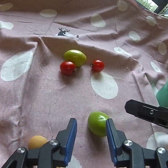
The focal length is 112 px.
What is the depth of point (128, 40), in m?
0.423
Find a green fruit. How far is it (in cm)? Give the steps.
Location: (97, 124)
Edges: (95, 134), (100, 111)
Apparent size = √((100 - 95)² + (134 - 111)²) = 24 px
True size ≈ 3.4 cm
Depth = focal length × true size / apparent size = 112 × 3.4 / 24 = 15.9 cm
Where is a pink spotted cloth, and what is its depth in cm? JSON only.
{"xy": [2, 102], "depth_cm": 10.9}
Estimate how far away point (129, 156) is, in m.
0.068
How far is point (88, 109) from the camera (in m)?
0.189
